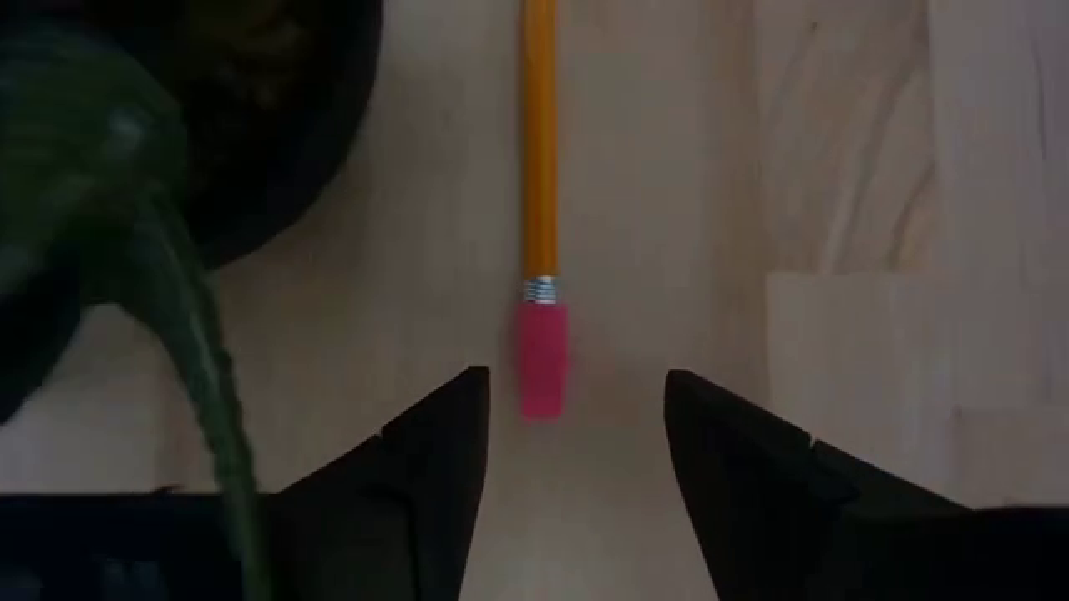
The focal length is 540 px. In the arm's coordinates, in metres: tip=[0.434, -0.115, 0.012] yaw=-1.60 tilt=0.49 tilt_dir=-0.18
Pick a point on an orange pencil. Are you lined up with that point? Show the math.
Orange pencil: pixel (543, 314)
Where the gripper would land: (575, 396)
Offset right in the picture ≈ -0.008 m
Offset up in the picture ≈ 0.019 m
Picture right, in the arm's axes = (cos(yaw), sin(yaw)) = (cos(-1.60), sin(-1.60)) = (-0.029, -1.000)
Picture up, in the arm's axes = (-sin(yaw), cos(yaw)) = (1.000, -0.029)
Move = offset right × picture right + offset up × picture up = -0.008 × (-0.029, -1.000) + 0.019 × (1.000, -0.029) = (0.019, 0.007) m
Goal = tip + move = (0.434, -0.115) + (0.019, 0.007) = (0.453, -0.108) m
Distance to move = √(0.019² + 0.007²) = 0.02025 m
Lined up (within 0.02 m)? 0.02025 ≥ 0.02, so no
